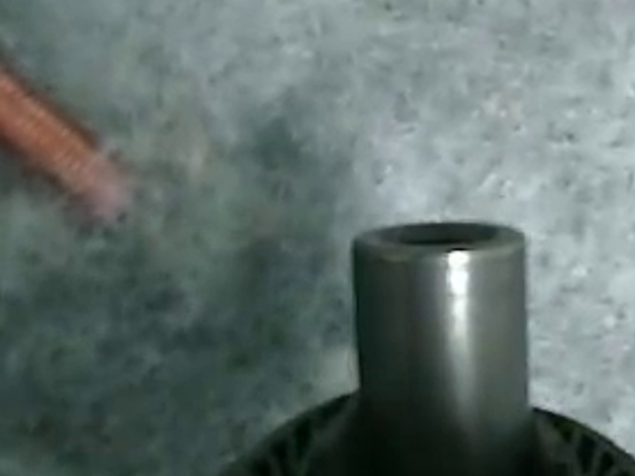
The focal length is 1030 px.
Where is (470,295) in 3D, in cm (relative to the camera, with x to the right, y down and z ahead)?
(1.6, 0.6, 11.2)

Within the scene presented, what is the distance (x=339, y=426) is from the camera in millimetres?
120

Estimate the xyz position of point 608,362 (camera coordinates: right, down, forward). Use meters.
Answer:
(0.047, 0.020, 0.163)

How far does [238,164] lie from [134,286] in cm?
2.4

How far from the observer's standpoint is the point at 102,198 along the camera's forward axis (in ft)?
0.543

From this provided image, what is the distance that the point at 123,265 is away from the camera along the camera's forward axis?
0.163 metres

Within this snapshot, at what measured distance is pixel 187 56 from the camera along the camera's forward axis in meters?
0.172

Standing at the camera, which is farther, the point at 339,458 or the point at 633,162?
the point at 633,162

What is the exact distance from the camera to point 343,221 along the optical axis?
0.545 feet

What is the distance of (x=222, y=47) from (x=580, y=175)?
0.205 ft

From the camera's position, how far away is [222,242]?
0.540 feet

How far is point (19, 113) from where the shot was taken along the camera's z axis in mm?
162

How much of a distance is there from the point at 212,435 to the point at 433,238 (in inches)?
2.15

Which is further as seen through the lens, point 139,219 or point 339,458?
point 139,219

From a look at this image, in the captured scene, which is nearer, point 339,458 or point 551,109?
point 339,458

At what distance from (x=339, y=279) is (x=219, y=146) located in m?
0.028

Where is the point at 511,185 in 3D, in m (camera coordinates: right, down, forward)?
(0.032, -0.009, 0.169)

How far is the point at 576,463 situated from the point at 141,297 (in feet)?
0.247

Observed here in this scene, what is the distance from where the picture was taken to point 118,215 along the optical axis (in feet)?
0.542

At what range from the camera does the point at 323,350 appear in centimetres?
16.1

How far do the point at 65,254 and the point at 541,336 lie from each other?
0.241ft
